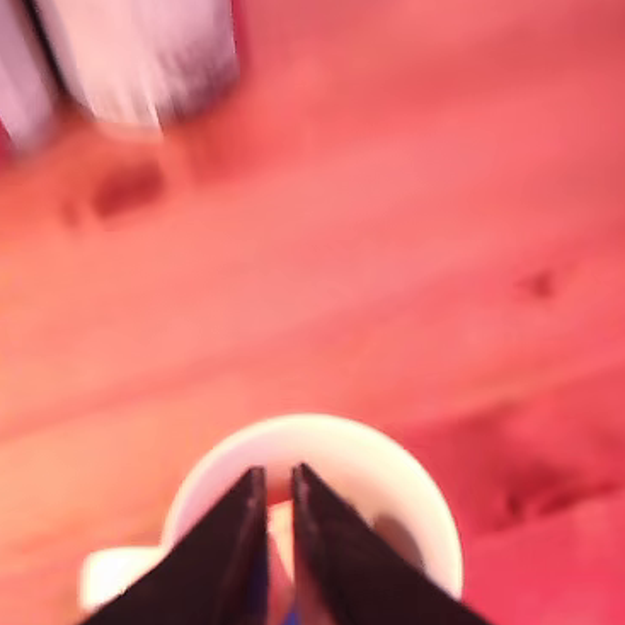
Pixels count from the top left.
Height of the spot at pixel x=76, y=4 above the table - 7.2 centimeters
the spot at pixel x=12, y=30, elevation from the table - 6.1 centimeters
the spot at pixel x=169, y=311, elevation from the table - 0.0 centimeters
